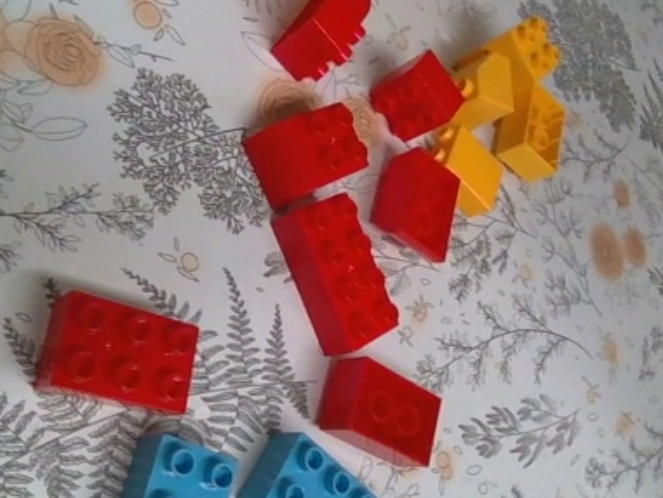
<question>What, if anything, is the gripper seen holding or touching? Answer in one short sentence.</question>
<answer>No gripper is visible in the photo, so nothing can be seen being held or touched by it.</answer>
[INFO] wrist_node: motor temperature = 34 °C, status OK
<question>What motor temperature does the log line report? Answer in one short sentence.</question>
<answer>The log reports a motor temperature of 34 °C.</answer>
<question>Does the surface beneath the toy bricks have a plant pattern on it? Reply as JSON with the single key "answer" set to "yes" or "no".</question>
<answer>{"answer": "yes"}</answer>
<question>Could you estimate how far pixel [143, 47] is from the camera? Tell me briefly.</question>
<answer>Estimated at 0.272m.</answer>
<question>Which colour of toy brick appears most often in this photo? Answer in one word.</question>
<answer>Red</answer>
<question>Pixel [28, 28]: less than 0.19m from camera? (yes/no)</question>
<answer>No</answer>
